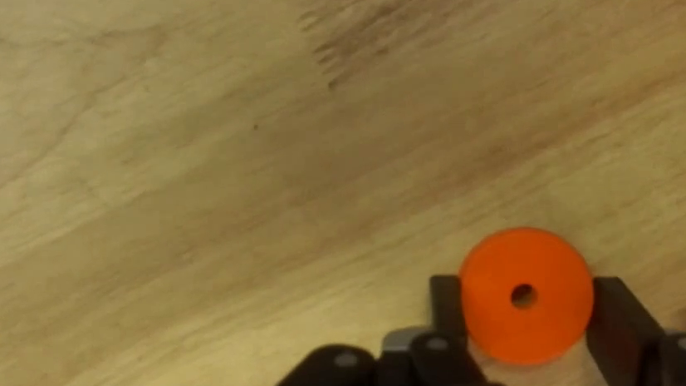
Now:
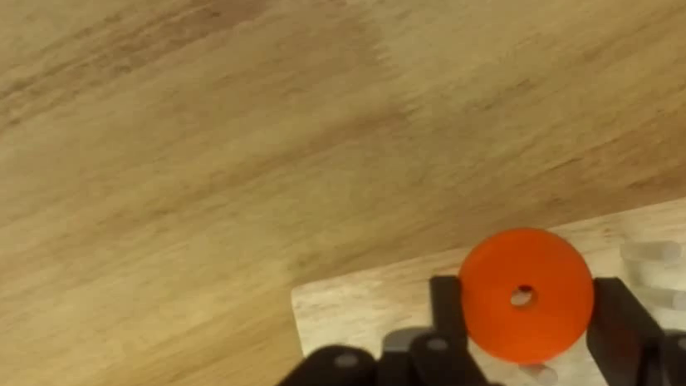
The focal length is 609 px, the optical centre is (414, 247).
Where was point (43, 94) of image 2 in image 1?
[411, 19]
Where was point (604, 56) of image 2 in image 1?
out of view
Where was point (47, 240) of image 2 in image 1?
[423, 180]
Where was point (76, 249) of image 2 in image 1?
[454, 189]
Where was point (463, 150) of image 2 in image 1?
out of view
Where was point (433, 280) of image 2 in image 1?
on the gripper
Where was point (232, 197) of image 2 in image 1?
[615, 126]
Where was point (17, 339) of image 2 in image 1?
[397, 291]
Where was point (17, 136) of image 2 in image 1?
[385, 66]
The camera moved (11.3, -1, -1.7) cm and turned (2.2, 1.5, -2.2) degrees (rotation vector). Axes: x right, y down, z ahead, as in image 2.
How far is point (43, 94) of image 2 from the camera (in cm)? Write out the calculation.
Match in image 1: (411, 19)
Lens distortion: small
Without the rotation = (411, 19) rotated by (-2.2, -1.5, 2.2) degrees = (403, 45)
Disparity in x = 403 - 43 = 360 px
Pixels from centre = 403 - 414 = -11 px
Depth = (focal length * move right - pixels from centre * move ahead) / disparity = (609 * 11.3 - (-11) * (-1.7)) / 360 = (6881.7 - 18.7) / 360 = 6863 / 360 = 19.1 cm
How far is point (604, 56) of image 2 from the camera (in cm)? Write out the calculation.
Match in image 1: out of view, so can't triangulate
Estimated depth: about 20.9 cm
